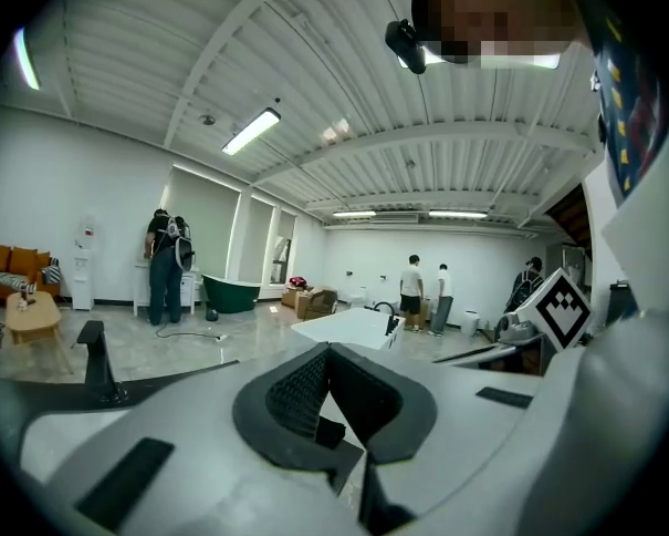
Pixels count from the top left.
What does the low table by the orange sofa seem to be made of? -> Wood
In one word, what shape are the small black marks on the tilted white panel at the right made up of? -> Squares
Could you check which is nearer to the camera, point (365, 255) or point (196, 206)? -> Point (196, 206).
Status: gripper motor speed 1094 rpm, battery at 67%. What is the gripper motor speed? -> 1094 rpm
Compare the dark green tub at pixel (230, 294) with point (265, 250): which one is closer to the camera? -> The dark green tub at pixel (230, 294).
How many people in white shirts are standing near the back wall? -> Two
